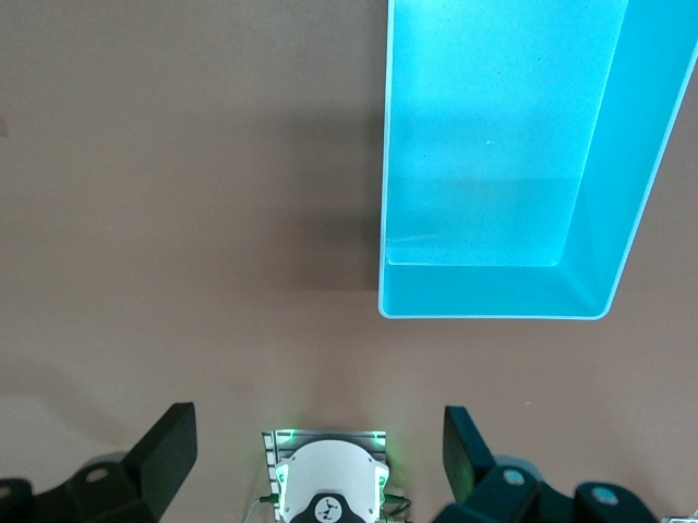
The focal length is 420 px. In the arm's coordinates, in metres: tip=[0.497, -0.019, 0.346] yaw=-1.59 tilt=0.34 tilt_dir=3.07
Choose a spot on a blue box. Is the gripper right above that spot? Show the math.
Blue box: at (531, 109)
Spot straight below the gripper: (344, 180)
Error right in the picture ≈ 0.199 m
Error up in the picture ≈ 0.076 m
Picture right, in the arm's axes = (cos(yaw), sin(yaw)) = (cos(-1.59), sin(-1.59)) = (-0.019, -1.000)
Picture up, in the arm's axes = (-sin(yaw), cos(yaw)) = (1.000, -0.019)
Move = error right · picture right + error up · picture up = 0.199 · (-0.019, -1.000) + 0.076 · (1.000, -0.019) = (0.072, -0.200) m
Goal = tip + move = (0.497, -0.019) + (0.072, -0.200) = (0.569, -0.219) m
Distance to move = √(0.072² + (-0.200)²) = 0.213 m
Lined up (within 0.02 m)? 0.213 ≥ 0.02, so no
